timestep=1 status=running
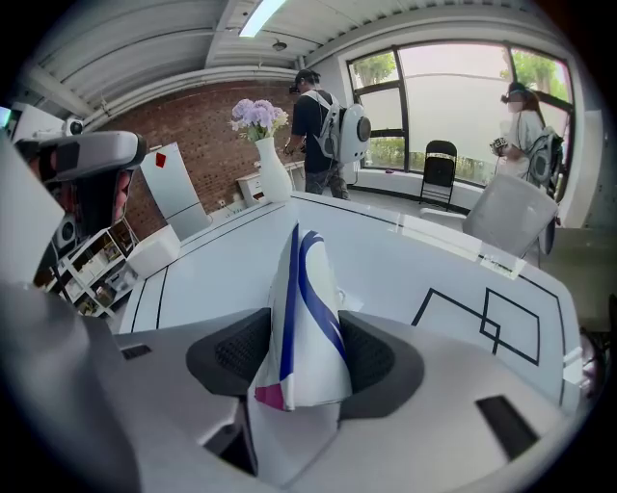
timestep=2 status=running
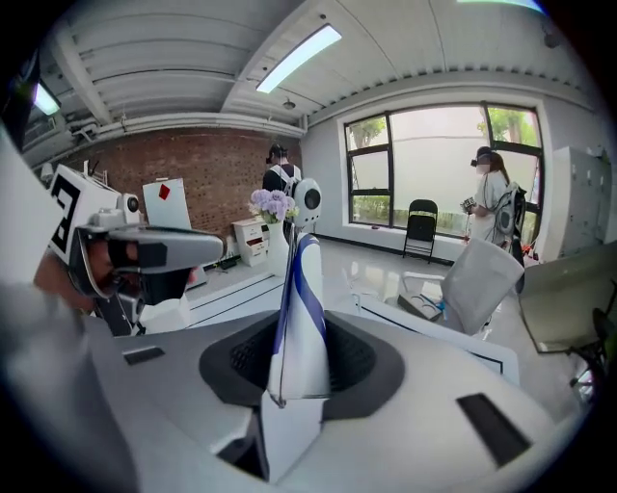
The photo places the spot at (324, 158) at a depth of 2.9m.
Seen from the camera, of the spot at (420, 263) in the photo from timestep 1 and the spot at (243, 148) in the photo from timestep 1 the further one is the spot at (243, 148) in the photo from timestep 1.
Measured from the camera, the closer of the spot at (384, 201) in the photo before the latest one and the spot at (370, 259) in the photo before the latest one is the spot at (370, 259) in the photo before the latest one.
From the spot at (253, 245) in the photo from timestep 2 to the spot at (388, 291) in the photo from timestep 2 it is 2.1m.
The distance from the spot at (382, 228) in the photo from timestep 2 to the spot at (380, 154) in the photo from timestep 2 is 1.4m.
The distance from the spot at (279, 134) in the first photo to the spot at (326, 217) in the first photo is 3.2m.
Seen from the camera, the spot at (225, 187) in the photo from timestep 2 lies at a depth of 2.4m.
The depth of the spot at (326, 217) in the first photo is 0.3m.
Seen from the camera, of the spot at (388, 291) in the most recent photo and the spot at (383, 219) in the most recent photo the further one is the spot at (383, 219) in the most recent photo.
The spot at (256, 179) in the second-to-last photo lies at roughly 2.1m from the camera.
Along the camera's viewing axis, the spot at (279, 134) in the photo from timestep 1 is 2.6m out.
